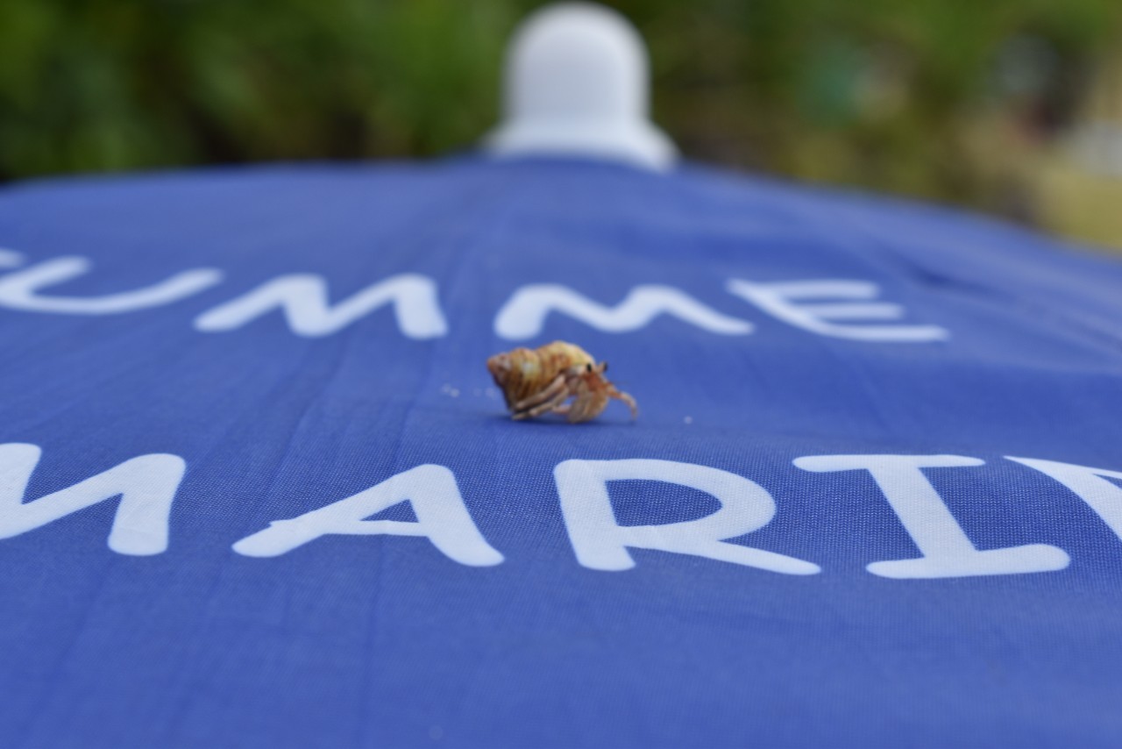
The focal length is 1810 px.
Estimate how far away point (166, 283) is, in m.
0.365
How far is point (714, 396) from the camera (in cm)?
32.0
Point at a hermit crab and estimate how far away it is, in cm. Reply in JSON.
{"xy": [554, 381], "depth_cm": 30.1}
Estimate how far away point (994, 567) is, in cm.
25.8
